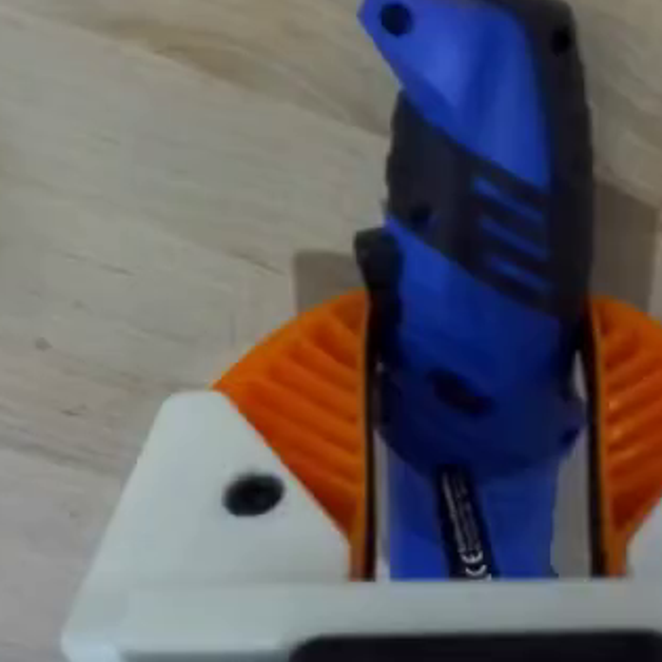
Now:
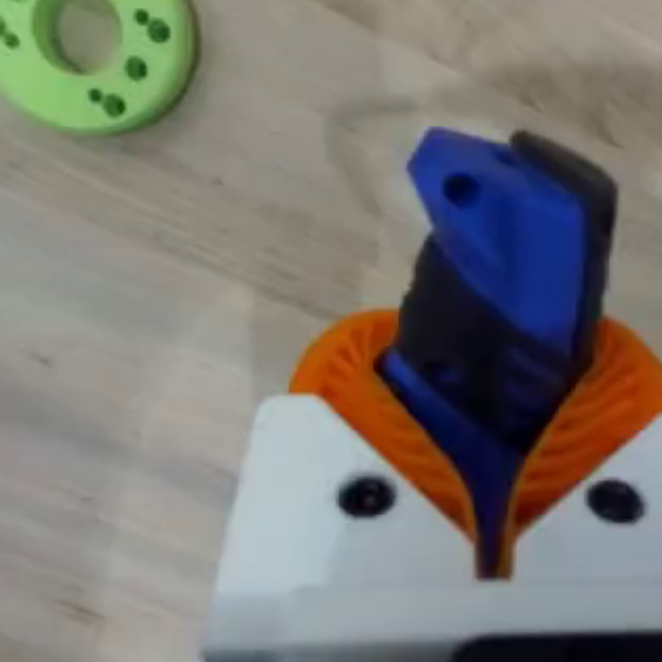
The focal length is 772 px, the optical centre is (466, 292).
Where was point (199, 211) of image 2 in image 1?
[25, 388]
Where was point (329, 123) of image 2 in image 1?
[202, 248]
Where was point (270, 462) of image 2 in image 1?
moved
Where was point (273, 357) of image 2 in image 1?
hidden
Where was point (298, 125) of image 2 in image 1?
[149, 255]
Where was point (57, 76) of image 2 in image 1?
out of view
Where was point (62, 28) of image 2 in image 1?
out of view
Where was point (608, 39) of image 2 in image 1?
out of view
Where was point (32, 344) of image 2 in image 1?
out of view
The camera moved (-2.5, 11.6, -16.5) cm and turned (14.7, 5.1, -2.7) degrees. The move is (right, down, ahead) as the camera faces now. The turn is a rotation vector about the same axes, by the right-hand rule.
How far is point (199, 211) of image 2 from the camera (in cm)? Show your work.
Match in image 1: (25, 388)
Lens distortion: small
Corrected for the turn = (25, 388) rotated by (-14.7, -5.1, 2.7) degrees = (-116, 587)
Disparity in y = 587 - 211 = 376 px
Pixels from centre = 587 - 292 = 295 px
Depth = (focal length * move down - pixels from centre * move ahead) / disparity = (772 * 11.6 - 295 * (-16.5)) / 376 = (8955.2 - (-4867.5)) / 376 = 13822.7 / 376 = 36.8 cm
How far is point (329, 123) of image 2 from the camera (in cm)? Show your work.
Match in image 1: (202, 248)
Lens distortion: small
Corrected for the turn = (202, 248) rotated by (-14.7, -5.1, 2.7) degrees = (115, 435)
Disparity in y = 435 - 123 = 312 px
Pixels from centre = 435 - 292 = 143 px
Depth = (focal length * move down - pixels from centre * move ahead) / disparity = (772 * 11.6 - 143 * (-16.5)) / 312 = (8955.2 - (-2359.5)) / 312 = 11314.7 / 312 = 36.3 cm
